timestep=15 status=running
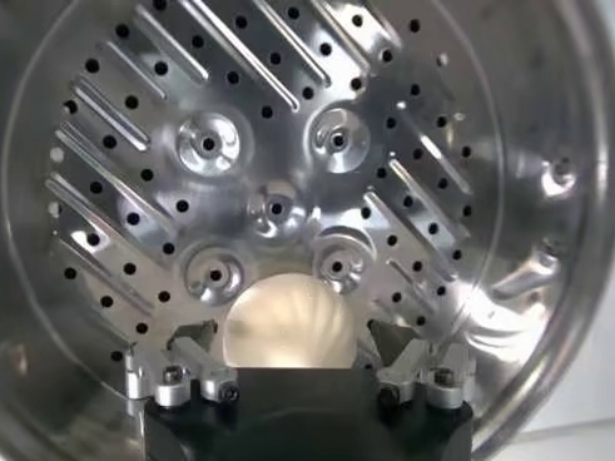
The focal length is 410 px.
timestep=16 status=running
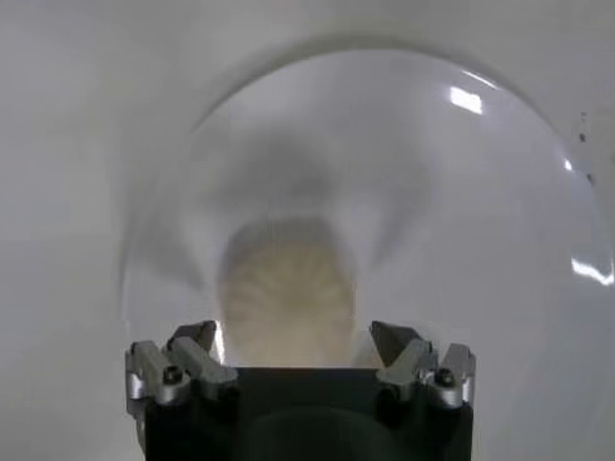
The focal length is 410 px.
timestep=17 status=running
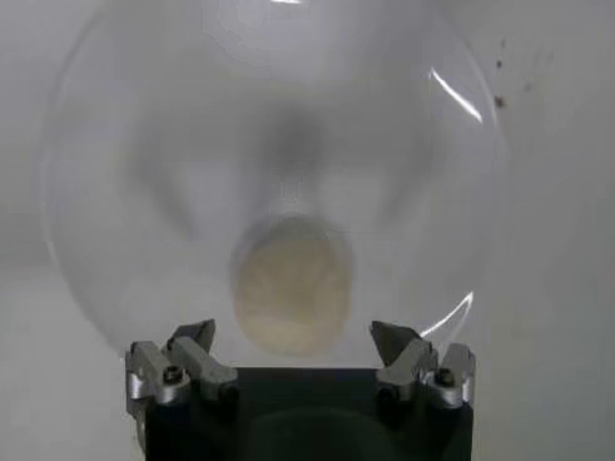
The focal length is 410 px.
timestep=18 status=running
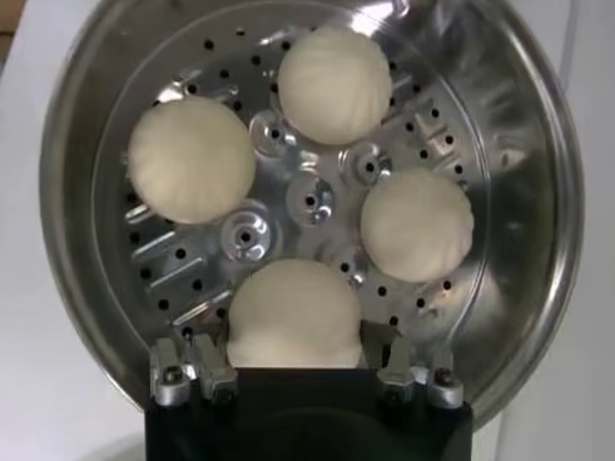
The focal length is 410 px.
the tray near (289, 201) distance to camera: 27.2 centimeters.
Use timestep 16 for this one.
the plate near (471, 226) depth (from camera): 28.2 centimeters.
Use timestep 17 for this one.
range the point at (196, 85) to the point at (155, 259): 12.0 centimeters.
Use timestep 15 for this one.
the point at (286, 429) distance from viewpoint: 13.1 centimeters.
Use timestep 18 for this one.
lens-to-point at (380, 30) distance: 29.2 centimeters.
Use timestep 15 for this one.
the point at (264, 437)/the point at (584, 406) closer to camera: The point at (264, 437).
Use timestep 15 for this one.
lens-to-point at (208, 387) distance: 14.3 centimeters.
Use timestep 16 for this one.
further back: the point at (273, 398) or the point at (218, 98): The point at (218, 98).
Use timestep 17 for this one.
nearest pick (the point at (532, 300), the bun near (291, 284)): The bun near (291, 284).
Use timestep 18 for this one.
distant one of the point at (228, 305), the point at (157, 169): The point at (228, 305).
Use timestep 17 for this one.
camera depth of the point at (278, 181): 28.6 centimeters.
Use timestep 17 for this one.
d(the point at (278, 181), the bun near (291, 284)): 7.3 centimeters.
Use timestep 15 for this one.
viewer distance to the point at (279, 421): 13.4 centimeters.
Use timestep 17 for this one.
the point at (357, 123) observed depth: 29.6 centimeters.
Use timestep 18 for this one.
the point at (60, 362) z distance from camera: 36.1 centimeters.
